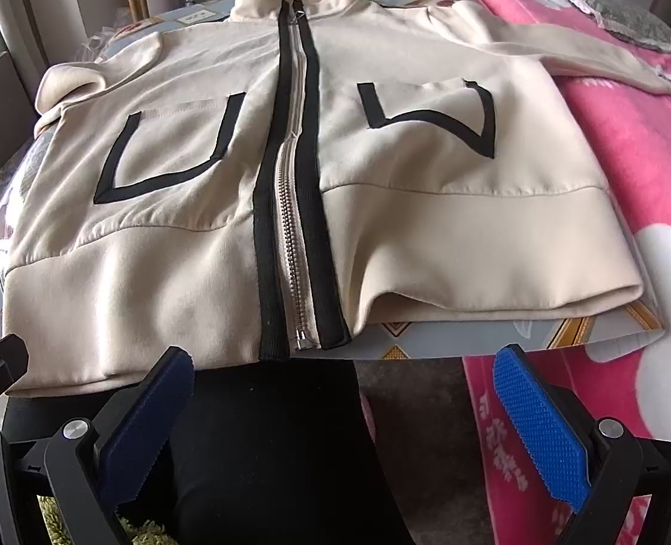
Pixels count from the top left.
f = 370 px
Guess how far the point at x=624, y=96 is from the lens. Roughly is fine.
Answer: 12 inches
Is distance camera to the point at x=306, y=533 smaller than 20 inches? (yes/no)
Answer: Yes
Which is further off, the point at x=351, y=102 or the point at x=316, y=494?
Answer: The point at x=351, y=102
